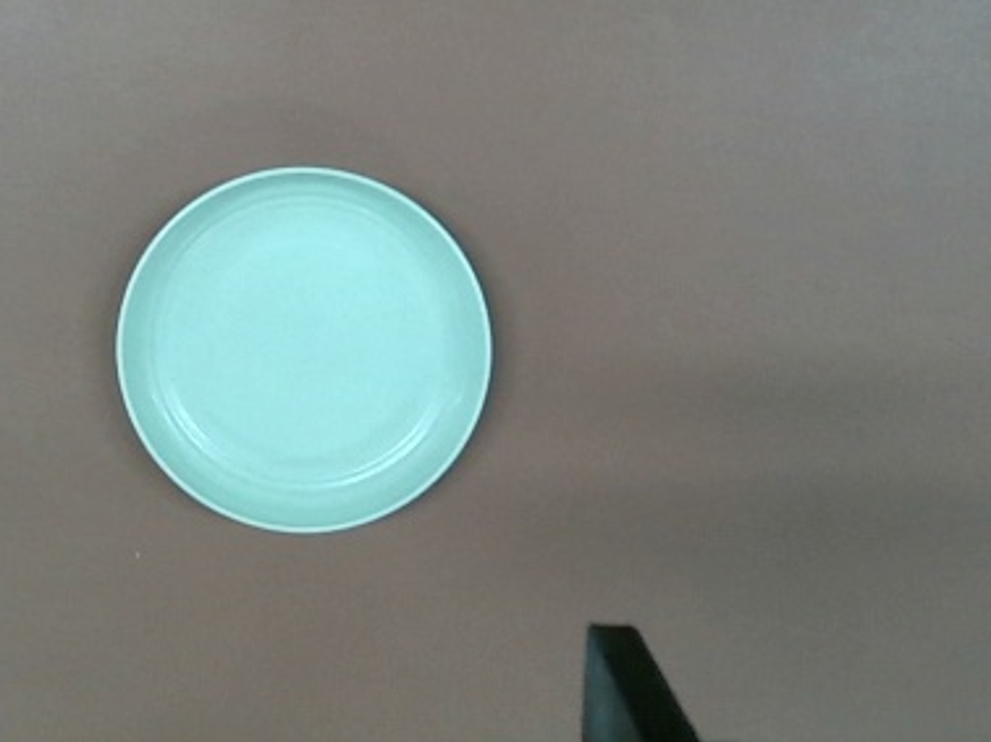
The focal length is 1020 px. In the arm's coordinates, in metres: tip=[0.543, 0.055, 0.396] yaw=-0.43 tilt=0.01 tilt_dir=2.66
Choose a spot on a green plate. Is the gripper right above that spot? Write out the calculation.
Green plate: at (300, 323)
Where the gripper would land: (347, 303)
Error right in the picture ≈ -0.025 m
Error up in the picture ≈ -0.012 m
Picture right, in the arm's axes = (cos(yaw), sin(yaw)) = (cos(-0.43), sin(-0.43)) = (0.909, -0.417)
Picture up, in the arm's axes = (-sin(yaw), cos(yaw)) = (0.417, 0.909)
Move = error right * picture right + error up * picture up = -0.025 * (0.909, -0.417) + (-0.012) * (0.417, 0.909) = (-0.028, 0.000) m
Goal = tip + move = (0.543, 0.055) + (-0.028, 0.000) = (0.515, 0.055) m
Length of the move = sqrt((-0.028)^2 + 0.000^2) = 0.028 m
Lined up (within 0.02 m)? 0.028 >= 0.02, so no
